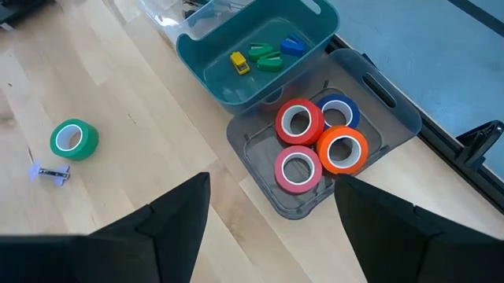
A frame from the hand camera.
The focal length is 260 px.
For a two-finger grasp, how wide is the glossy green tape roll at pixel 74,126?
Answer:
~6.7 centimetres
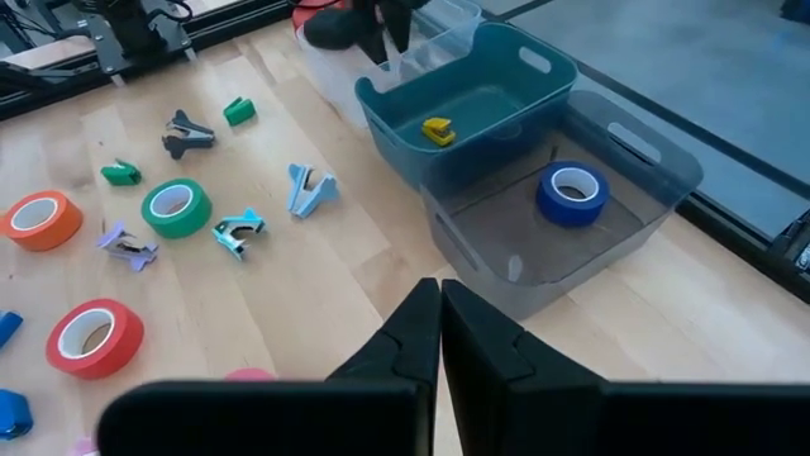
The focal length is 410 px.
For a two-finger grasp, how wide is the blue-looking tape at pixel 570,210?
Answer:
~6.1 centimetres
